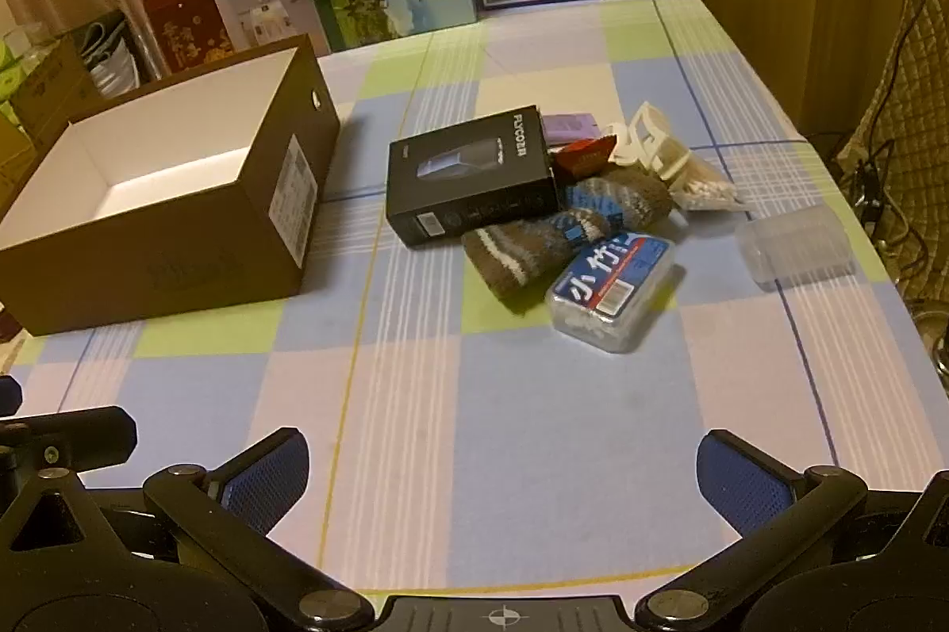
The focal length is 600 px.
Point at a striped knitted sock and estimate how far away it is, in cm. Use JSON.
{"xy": [545, 235], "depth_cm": 39.2}
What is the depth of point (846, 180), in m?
0.82
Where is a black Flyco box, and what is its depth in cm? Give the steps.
Position in the image: (474, 180)
Edges: (386, 200), (553, 156)
Size in pixels = √((553 - 386)² + (200 - 156)²) = 173 px
Real size ≈ 13.0 cm
Distance = focal length × real size / size in pixels = 600 × 13.0 / 173 = 45.1 cm
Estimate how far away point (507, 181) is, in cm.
41.9
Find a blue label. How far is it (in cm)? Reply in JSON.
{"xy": [612, 291], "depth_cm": 36.5}
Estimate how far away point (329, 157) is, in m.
0.56
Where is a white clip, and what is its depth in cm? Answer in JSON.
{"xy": [652, 140], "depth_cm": 42.9}
